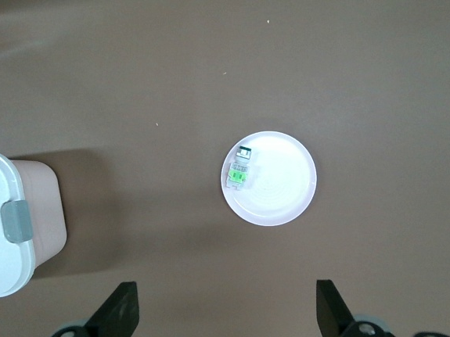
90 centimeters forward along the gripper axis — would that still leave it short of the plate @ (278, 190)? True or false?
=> False
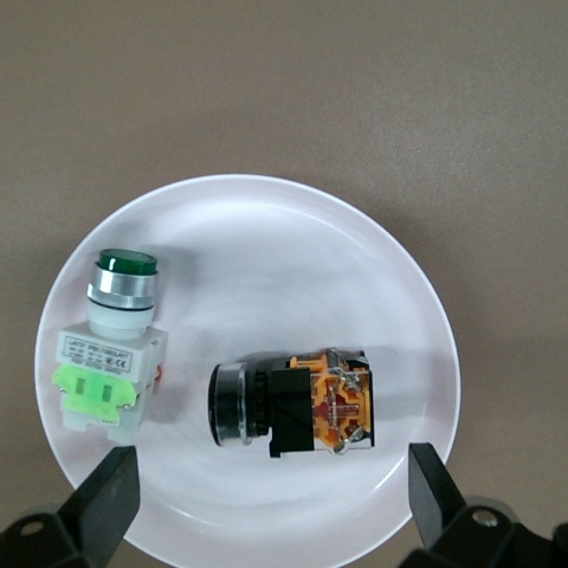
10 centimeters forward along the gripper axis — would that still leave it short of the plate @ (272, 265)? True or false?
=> False
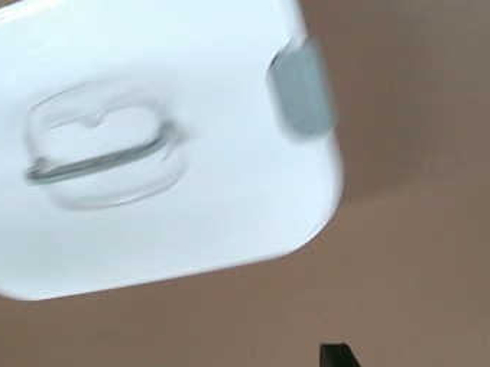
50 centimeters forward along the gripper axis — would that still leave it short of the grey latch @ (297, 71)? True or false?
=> False
